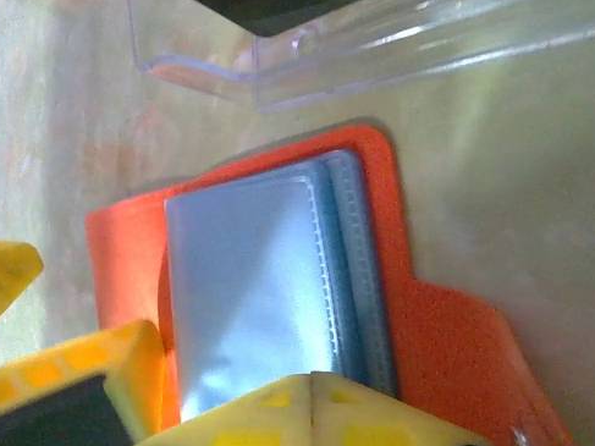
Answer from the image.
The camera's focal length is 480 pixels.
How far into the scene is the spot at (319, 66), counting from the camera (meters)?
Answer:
0.100 meters
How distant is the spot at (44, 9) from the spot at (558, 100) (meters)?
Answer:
0.264 meters
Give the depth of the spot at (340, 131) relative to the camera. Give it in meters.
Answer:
0.096 meters
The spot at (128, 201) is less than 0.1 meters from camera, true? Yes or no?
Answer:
no
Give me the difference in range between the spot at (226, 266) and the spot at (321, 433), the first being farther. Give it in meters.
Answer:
0.046 meters
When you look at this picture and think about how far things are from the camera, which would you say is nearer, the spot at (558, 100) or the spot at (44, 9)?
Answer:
the spot at (558, 100)
